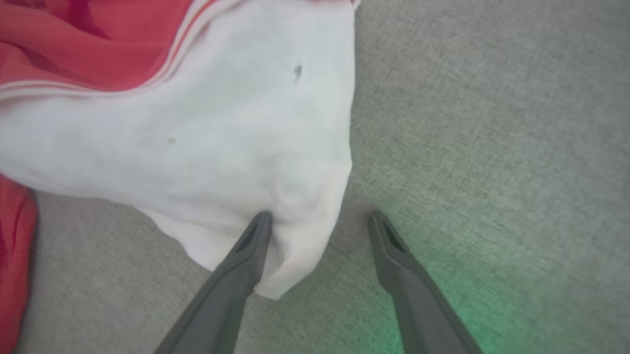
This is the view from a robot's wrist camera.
Question: The point at 564,236 — depth?
Answer: 0.081 metres

Question: please estimate depth for the point at 401,30
Answer: 0.102 metres

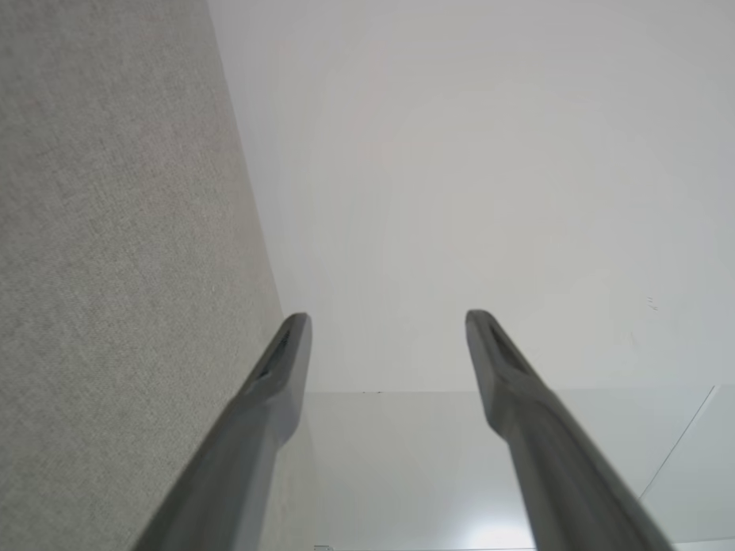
Question: The point at 205,303 — depth?
Answer: 0.256 metres

Question: please estimate depth for the point at 665,42
Answer: 0.309 metres

